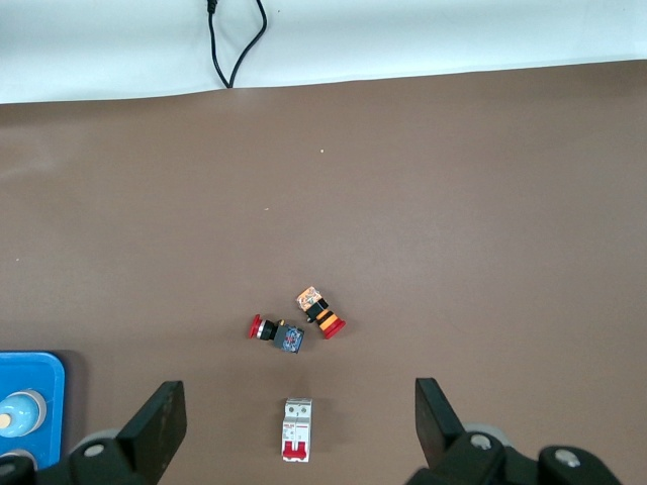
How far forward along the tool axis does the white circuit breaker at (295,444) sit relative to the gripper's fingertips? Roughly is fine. Approximately 33 centimetres
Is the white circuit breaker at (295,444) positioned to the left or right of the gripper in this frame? Left
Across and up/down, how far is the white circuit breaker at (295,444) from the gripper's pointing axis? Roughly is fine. Left 3 centimetres, then down 25 centimetres
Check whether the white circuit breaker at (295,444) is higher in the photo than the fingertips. No
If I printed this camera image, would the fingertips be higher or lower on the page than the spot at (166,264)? Lower
